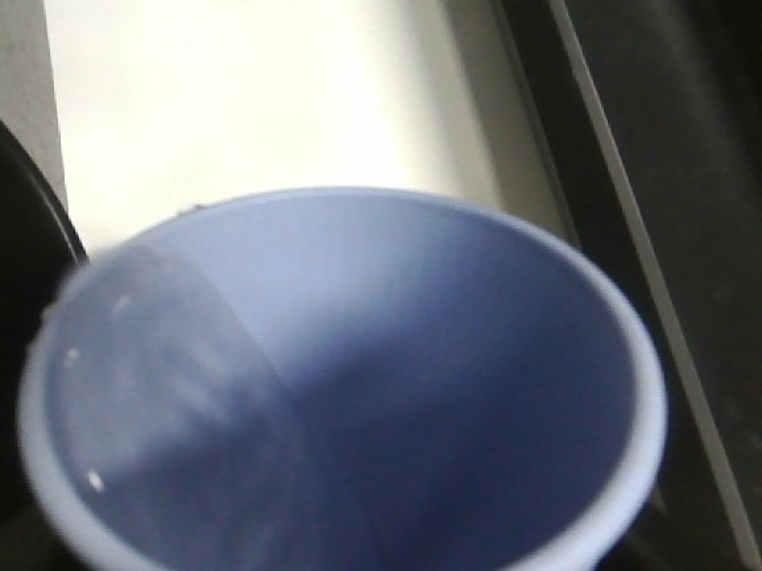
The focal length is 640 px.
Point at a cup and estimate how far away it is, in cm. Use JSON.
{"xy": [315, 409], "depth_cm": 13.3}
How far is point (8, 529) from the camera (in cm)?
7.8
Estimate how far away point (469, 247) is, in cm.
11.0
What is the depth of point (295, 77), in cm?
41.1
